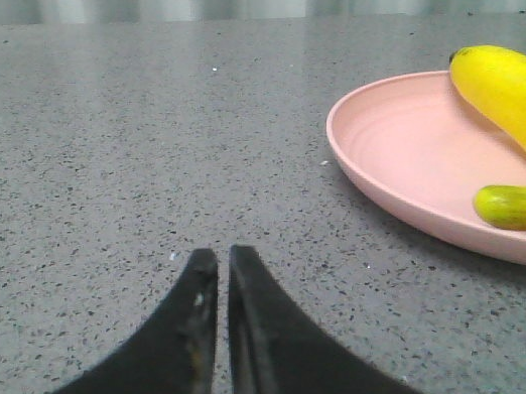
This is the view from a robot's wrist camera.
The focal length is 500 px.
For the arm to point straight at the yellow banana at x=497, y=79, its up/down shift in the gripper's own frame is 2 centimeters up.
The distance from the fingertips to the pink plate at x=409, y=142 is 23 centimeters.
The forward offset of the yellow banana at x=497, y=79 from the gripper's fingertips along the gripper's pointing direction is 19 centimeters.
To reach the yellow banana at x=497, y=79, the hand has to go right.
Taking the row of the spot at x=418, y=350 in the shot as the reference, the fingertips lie above it.
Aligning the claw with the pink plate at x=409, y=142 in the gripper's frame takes 12 centimeters right and 2 centimeters down.
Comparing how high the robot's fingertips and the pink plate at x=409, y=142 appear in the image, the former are lower.
